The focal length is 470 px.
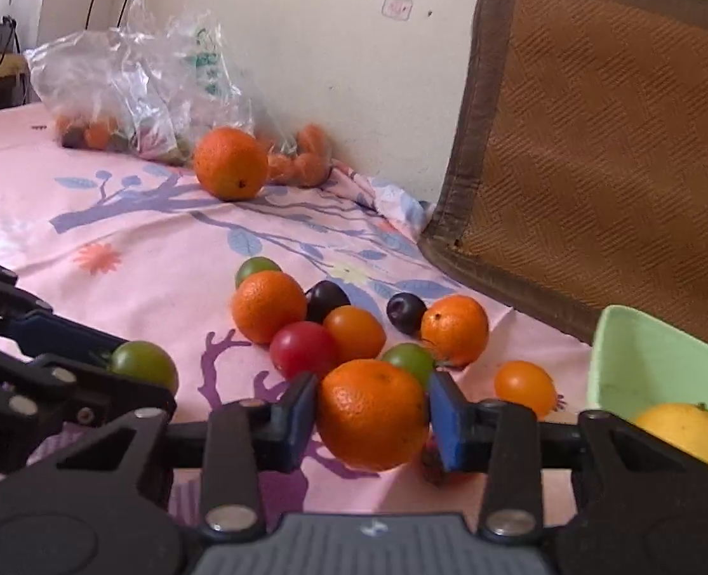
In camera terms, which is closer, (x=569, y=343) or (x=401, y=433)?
(x=401, y=433)

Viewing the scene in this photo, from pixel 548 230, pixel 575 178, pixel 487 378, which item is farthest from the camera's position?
pixel 548 230

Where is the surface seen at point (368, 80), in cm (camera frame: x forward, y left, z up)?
(49.2, -1.5, 23.0)

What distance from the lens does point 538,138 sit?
0.406 meters

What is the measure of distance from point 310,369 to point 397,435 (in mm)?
98

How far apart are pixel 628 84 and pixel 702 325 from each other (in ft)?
0.765

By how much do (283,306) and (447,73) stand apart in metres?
0.340

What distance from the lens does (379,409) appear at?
122 millimetres

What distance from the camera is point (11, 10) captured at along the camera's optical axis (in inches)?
23.94

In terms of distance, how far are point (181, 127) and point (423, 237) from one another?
0.279 metres

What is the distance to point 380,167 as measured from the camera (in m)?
0.519

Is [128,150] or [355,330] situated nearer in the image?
[355,330]

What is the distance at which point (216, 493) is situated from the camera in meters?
0.064

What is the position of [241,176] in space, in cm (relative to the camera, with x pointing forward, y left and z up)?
(38.9, 9.6, 9.4)

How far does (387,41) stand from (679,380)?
43.1cm

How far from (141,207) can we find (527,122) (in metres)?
0.350

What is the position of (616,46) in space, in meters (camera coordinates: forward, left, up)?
(0.335, -0.233, 0.214)

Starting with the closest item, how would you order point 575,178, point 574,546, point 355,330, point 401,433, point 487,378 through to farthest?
point 574,546 < point 401,433 < point 355,330 < point 487,378 < point 575,178

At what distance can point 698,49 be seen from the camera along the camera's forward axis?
29.2 cm

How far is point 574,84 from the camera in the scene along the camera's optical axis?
14.63 inches

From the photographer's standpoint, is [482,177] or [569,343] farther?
[482,177]

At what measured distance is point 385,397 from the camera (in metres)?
0.124

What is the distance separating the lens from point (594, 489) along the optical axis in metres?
0.065
